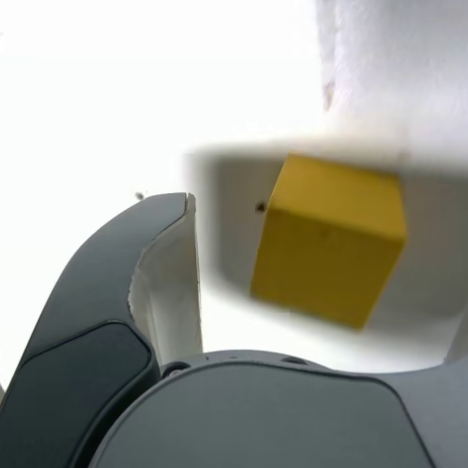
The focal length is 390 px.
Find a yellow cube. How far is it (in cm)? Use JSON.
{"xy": [335, 230], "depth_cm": 11.4}
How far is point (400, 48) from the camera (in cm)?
11.6
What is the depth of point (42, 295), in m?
0.265
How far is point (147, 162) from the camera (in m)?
0.173
